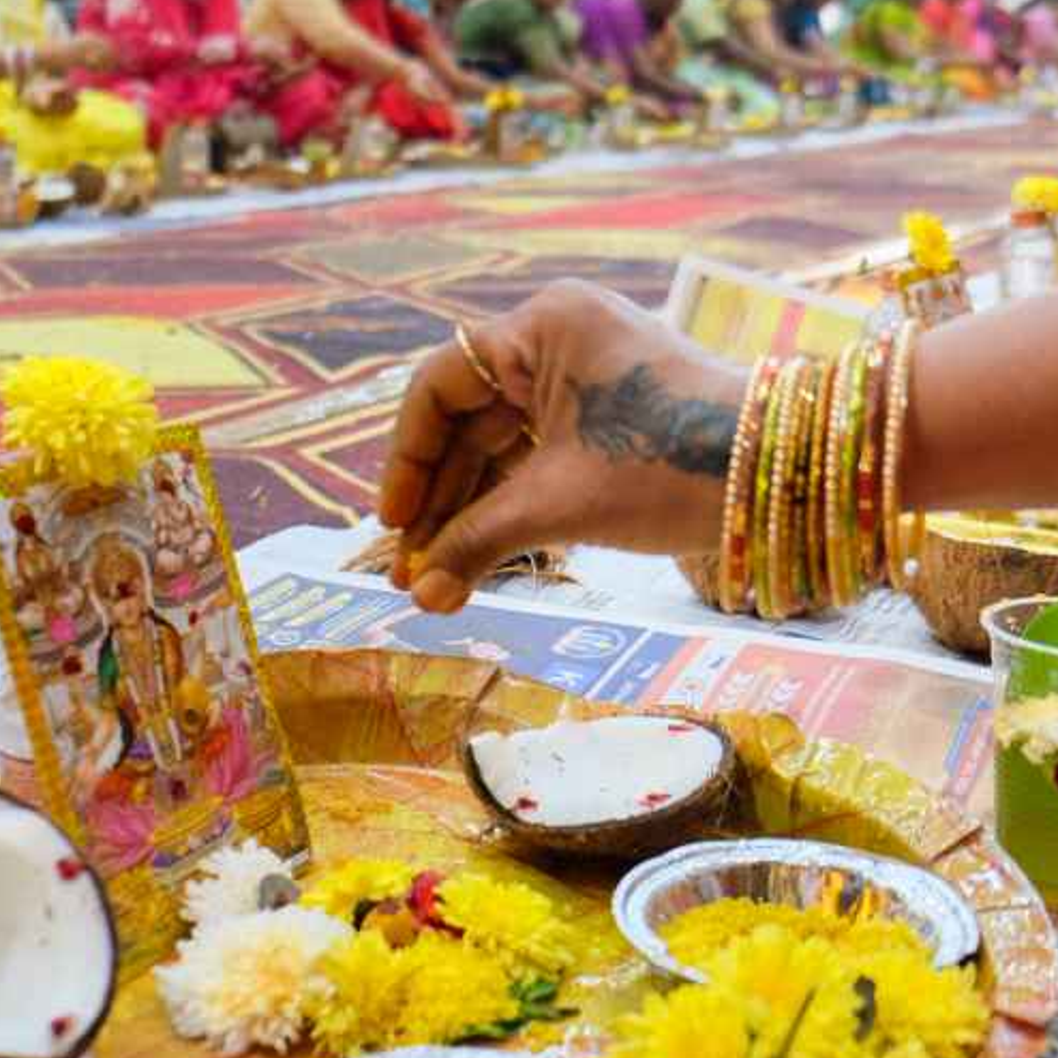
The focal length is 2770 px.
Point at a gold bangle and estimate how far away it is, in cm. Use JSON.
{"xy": [896, 457], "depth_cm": 70.3}
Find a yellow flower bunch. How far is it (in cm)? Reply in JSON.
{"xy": [799, 1033], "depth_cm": 63.9}
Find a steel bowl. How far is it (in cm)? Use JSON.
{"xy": [789, 887], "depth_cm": 72.9}
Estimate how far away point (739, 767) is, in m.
0.80
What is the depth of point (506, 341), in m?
0.77
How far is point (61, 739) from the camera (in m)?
0.72
